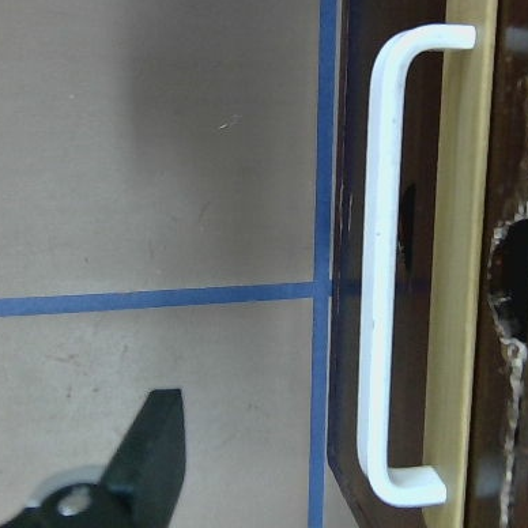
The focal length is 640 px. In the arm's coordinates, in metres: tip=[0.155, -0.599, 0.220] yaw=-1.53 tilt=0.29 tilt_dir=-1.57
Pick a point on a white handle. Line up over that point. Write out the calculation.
White handle: at (414, 486)
Spot straight below the gripper: (239, 190)
Error right in the image ≈ 0.035 m
Error up in the image ≈ -0.078 m
Image right, in the arm's axes = (cos(yaw), sin(yaw)) = (cos(-1.53), sin(-1.53)) = (0.041, -0.999)
Image up, in the arm's axes = (-sin(yaw), cos(yaw)) = (0.999, 0.041)
Move = error right · image right + error up · image up = 0.035 · (0.041, -0.999) + (-0.078) · (0.999, 0.041) = (-0.076, -0.038) m
Goal = tip + move = (0.155, -0.599) + (-0.076, -0.038) = (0.079, -0.637) m
Distance to move = √((-0.076)² + (-0.038)²) = 0.085 m
Lined up already (within 0.02 m)? 0.085 ≥ 0.02, so no
